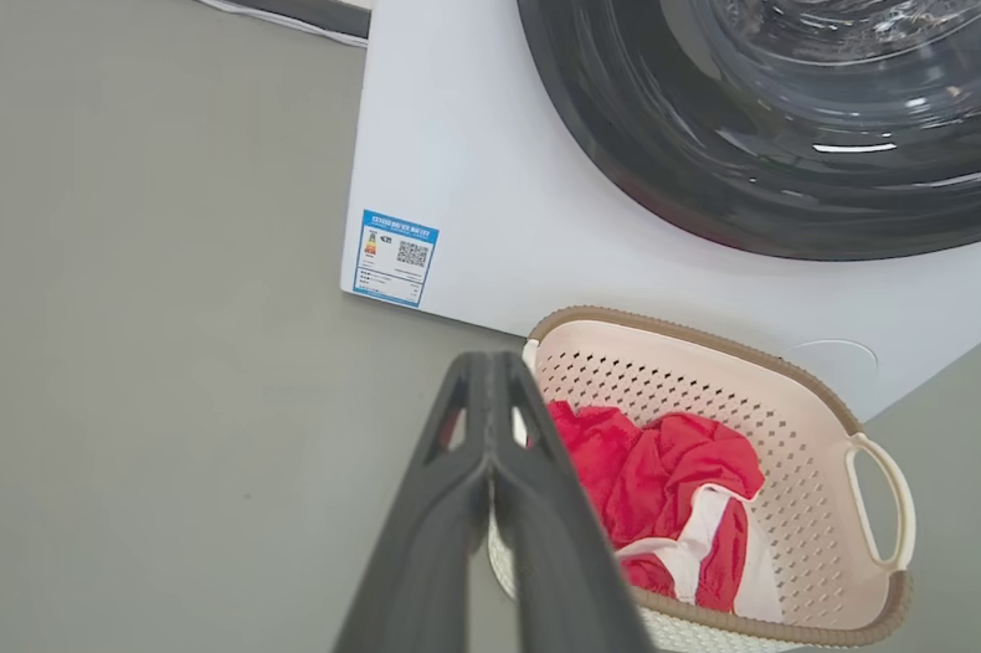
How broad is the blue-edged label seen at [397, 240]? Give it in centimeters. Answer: 7.7 cm
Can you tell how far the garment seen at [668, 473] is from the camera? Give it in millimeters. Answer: 564 mm
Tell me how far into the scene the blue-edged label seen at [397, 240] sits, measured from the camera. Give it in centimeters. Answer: 62.4 cm
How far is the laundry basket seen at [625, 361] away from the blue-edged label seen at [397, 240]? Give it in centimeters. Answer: 25.7 cm
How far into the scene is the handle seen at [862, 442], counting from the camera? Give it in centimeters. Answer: 52.4 cm
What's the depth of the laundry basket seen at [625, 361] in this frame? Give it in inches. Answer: 23.8 in
